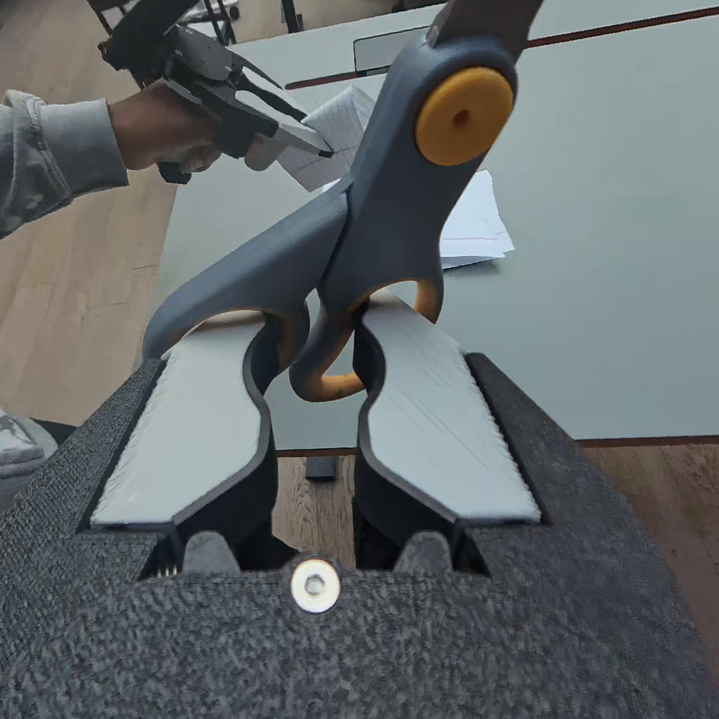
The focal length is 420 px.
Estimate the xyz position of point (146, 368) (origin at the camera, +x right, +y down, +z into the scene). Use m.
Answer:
(-0.046, 0.001, 0.088)

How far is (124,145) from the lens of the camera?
0.32 metres

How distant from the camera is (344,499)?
3.612 feet

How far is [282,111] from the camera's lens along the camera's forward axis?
359 mm

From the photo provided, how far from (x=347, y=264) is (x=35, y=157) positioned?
337 mm

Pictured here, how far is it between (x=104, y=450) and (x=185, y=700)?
0.136 feet

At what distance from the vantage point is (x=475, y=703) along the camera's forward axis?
0.05m

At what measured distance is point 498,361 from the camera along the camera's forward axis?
0.42m

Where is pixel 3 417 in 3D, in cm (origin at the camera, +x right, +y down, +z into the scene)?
(-24.0, 3.8, 26.9)

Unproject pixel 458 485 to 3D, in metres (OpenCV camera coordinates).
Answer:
(0.015, 0.019, 0.072)

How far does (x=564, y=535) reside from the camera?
0.221 ft

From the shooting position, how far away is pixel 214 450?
2.90 inches

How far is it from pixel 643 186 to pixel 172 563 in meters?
0.59

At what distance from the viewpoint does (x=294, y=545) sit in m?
1.07

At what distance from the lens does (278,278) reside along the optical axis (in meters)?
0.10

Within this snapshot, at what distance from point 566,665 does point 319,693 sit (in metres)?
0.03
